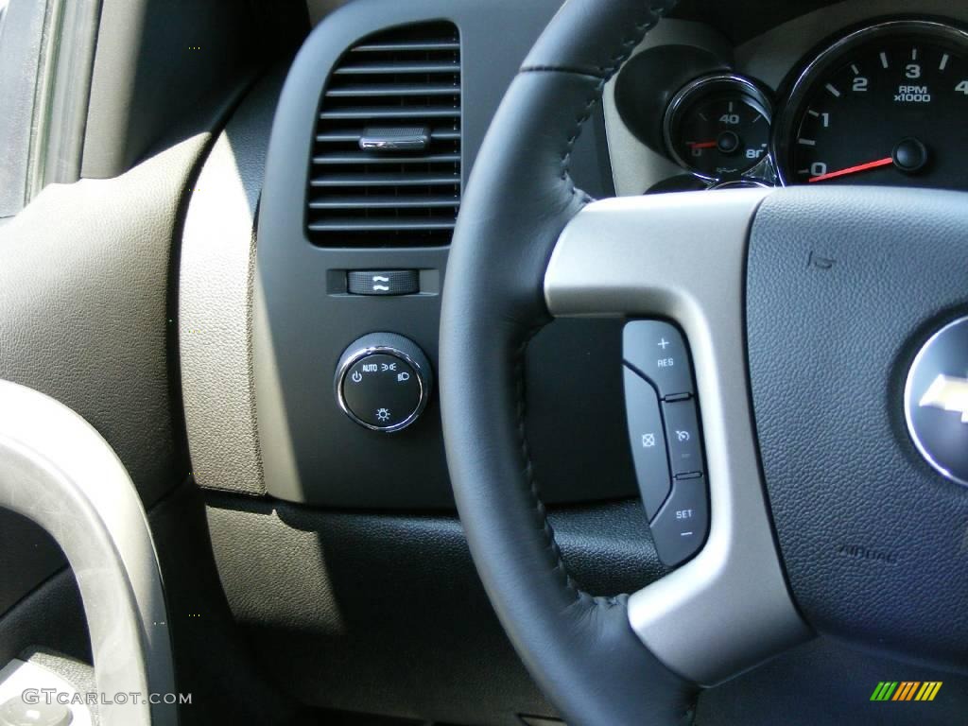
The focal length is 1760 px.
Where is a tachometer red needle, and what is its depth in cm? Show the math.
Pixel: (853, 169)
Edges: (807, 180), (893, 160)
Apparent span = √((893 − 807)² + (180 − 160)²) = 88 px
Actual span ≈ 3.1 cm
Distance from the camera = focal length × actual span ÷ apparent span = 1760 × 3.1 ÷ 88 = 62.0 cm
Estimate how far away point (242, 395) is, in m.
0.597
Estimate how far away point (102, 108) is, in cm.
60.3
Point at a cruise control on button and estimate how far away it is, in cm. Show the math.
Pixel: (648, 441)
Edges: (627, 366), (653, 515)
Apparent span = √((653 − 627)² + (515 − 366)²) = 151 px
Actual span ≈ 4.2 cm
Distance from the camera = focal length × actual span ÷ apparent span = 1760 × 4.2 ÷ 151 = 49.0 cm
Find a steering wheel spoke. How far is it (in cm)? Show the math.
Pixel: (711, 314)
Edges: (652, 198), (741, 670)
Apparent span = √((741 − 652)² + (670 − 198)²) = 480 px
Actual span ≈ 12.5 cm
Distance from the camera = focal length × actual span ÷ apparent span = 1760 × 12.5 ÷ 480 = 45.8 cm
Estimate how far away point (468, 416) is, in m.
0.461
